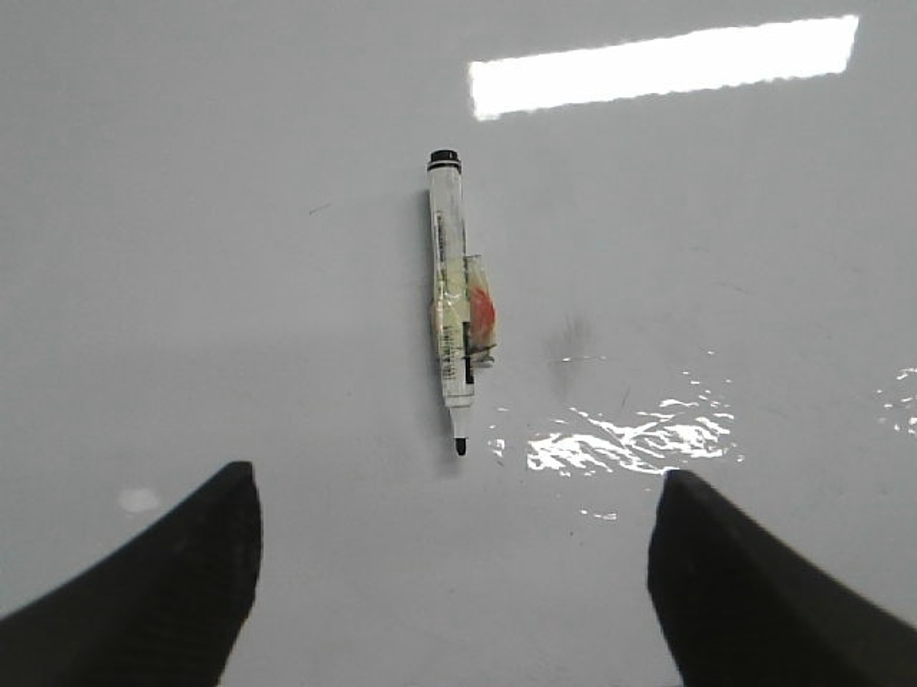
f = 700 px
1. Actual length of the marker, please. A rough figure will do.
approx. 13 centimeters
2. narrower than 4 centimeters, the marker? True or false?
true
